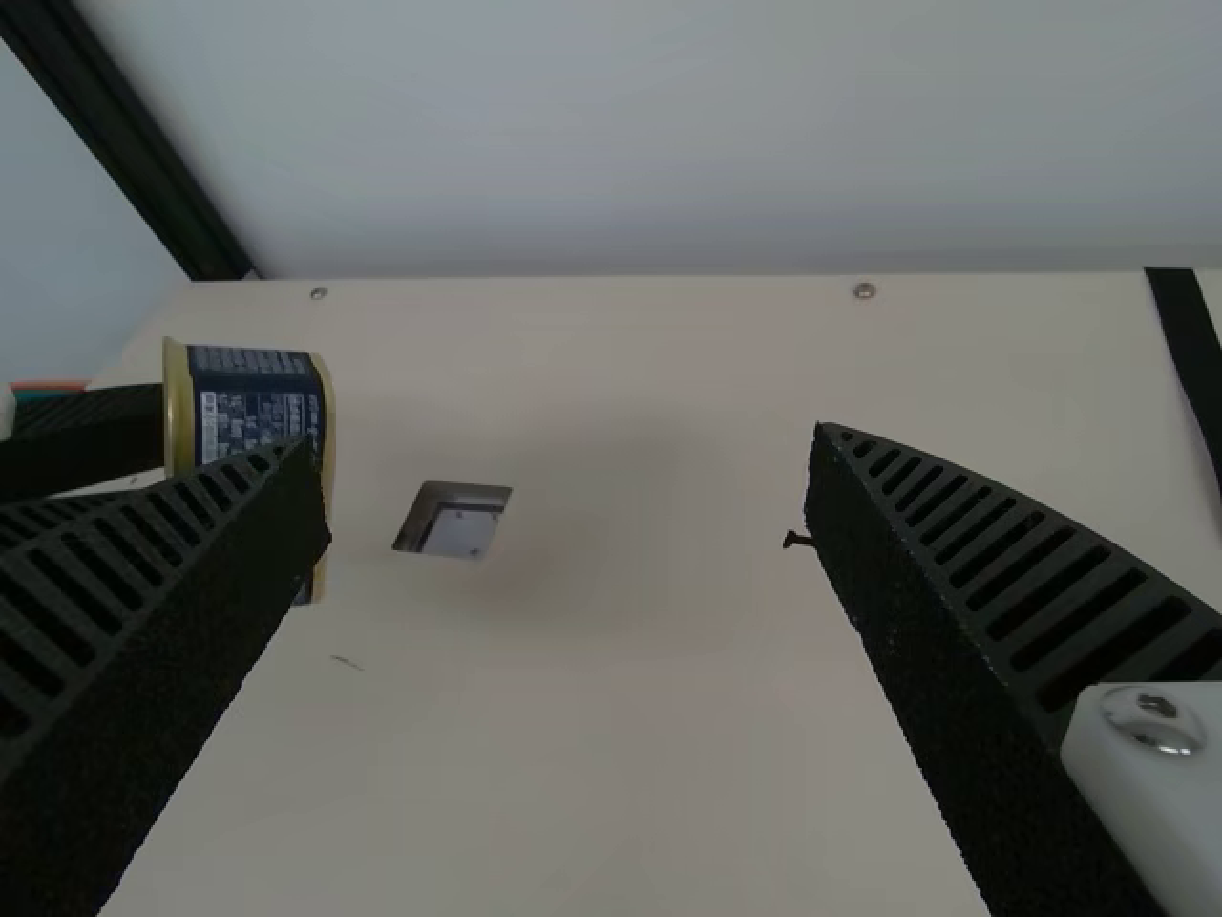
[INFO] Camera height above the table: 0.338 m
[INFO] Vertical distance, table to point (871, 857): 0.000 m
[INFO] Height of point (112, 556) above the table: 0.280 m
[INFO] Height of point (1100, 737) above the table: 0.272 m
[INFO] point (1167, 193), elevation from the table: 0.025 m
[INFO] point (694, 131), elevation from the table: 0.082 m
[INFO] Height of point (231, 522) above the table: 0.272 m
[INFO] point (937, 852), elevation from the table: 0.000 m
